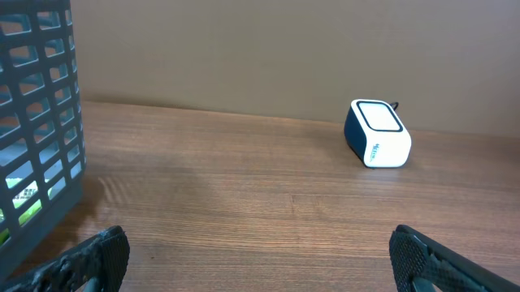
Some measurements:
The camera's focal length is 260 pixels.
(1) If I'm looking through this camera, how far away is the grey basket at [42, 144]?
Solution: 25.0 centimeters.
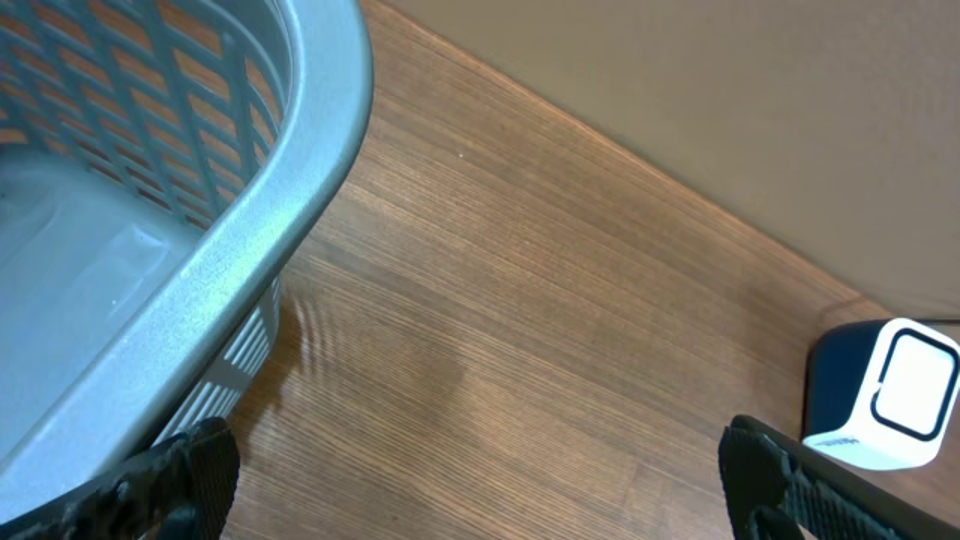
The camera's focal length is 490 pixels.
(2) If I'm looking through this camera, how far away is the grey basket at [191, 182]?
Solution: 28.2 centimeters.
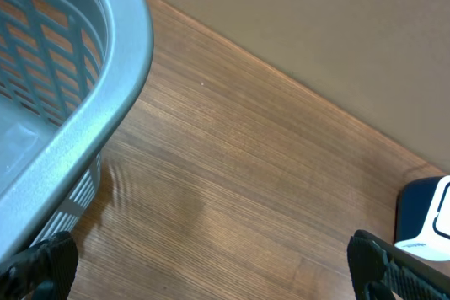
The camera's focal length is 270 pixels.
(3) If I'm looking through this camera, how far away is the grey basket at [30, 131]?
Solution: 35.0 centimeters.
